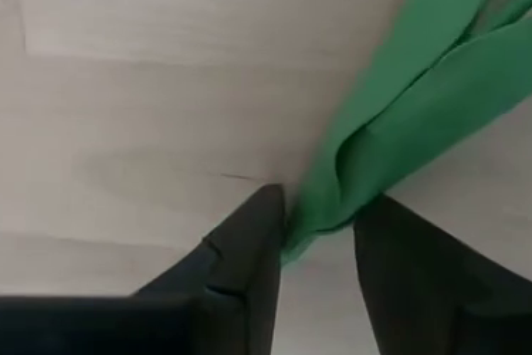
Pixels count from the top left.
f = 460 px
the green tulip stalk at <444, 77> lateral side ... Right.
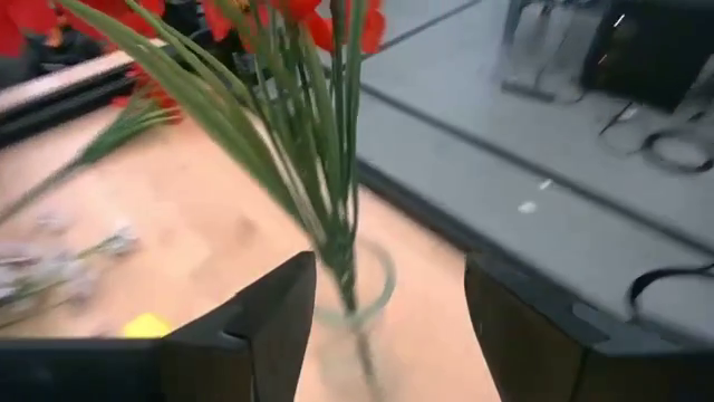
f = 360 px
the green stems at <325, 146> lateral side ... Left.
